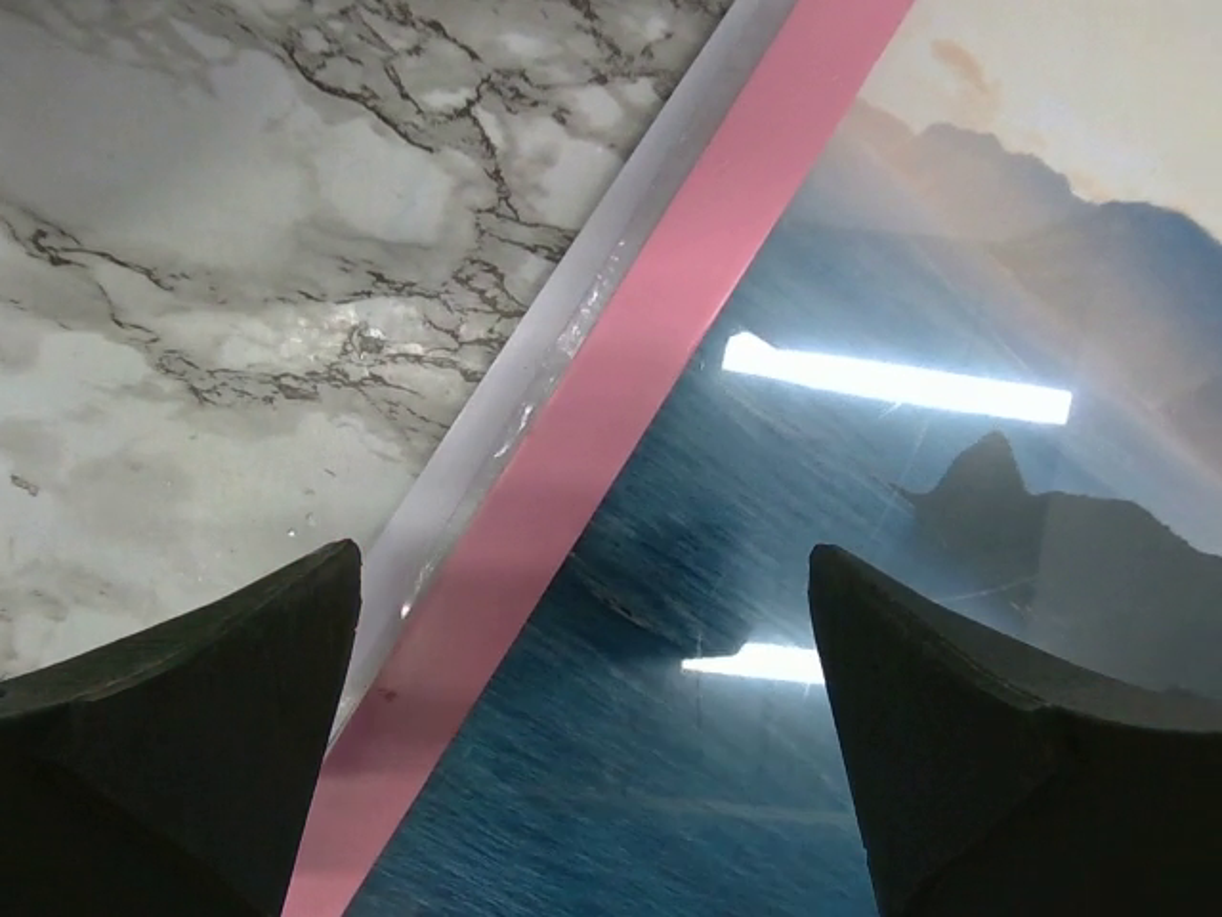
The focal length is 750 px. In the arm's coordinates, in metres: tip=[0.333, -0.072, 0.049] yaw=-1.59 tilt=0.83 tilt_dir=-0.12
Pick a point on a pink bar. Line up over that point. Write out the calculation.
Pink bar: pixel (461, 631)
Going straight down, the gripper lands at: (581, 558)
Offset right in the picture ~ -0.025 m
Offset up in the picture ~ -0.014 m
Picture right, in the arm's axes = (cos(yaw), sin(yaw)) = (cos(-1.59), sin(-1.59)) = (-0.019, -1.000)
Picture up, in the arm's axes = (-sin(yaw), cos(yaw)) = (1.000, -0.019)
Move = offset right * picture right + offset up * picture up = -0.025 * (-0.019, -1.000) + (-0.014) * (1.000, -0.019) = (-0.014, 0.025) m
Target = tip + move = (0.333, -0.072) + (-0.014, 0.025) = (0.319, -0.047) m
Length of the move = sqrt((-0.014)**2 + 0.025**2) = 0.029 m
Lined up already (within 0.02 m)? 0.029 >= 0.02, so no
